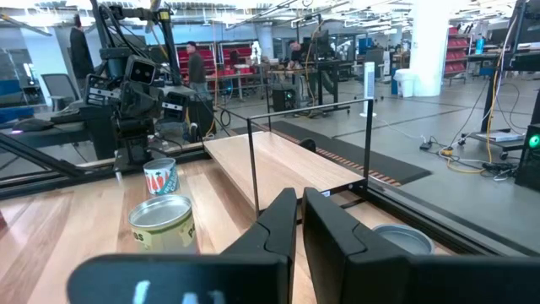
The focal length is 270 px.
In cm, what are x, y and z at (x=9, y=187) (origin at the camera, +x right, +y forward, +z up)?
(-60.6, 62.3, -7.6)

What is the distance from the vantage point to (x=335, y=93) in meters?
4.862

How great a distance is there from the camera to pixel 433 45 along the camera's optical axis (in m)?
4.881

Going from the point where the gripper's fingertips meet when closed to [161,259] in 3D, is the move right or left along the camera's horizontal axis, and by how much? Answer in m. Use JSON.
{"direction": "left", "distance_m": 0.025}

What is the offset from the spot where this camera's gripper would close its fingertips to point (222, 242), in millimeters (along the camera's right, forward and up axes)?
(-85, 286, -110)

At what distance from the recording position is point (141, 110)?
0.495 metres

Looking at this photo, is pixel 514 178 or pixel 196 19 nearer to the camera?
pixel 514 178

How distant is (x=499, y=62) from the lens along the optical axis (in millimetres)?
2632

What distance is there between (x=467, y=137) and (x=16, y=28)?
6153mm

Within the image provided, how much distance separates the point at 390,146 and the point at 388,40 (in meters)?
2.731

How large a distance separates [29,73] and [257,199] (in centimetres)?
511.7

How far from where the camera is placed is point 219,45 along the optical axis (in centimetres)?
481.1

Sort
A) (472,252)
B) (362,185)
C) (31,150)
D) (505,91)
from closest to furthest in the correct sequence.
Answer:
(472,252)
(362,185)
(31,150)
(505,91)

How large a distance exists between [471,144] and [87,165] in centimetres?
382.3

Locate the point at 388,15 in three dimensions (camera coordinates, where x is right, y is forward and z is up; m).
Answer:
(2.144, 5.077, 2.581)

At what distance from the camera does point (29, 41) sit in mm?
3849

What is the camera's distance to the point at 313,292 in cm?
30.2

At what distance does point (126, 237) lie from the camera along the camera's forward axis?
421 millimetres

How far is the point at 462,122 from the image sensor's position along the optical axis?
3.983 metres

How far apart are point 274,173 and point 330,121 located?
178.53 inches

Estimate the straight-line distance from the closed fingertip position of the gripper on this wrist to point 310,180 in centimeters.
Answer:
37.0

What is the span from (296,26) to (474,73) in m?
3.678

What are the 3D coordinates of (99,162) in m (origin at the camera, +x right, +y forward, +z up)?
(-0.482, 0.751, -0.024)

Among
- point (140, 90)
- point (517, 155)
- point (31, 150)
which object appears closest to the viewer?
point (140, 90)

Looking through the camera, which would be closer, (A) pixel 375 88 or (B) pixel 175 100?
(B) pixel 175 100

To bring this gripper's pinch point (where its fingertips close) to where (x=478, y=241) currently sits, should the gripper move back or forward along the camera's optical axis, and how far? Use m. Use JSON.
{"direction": "forward", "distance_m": 0.226}

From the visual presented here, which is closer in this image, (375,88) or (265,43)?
(265,43)
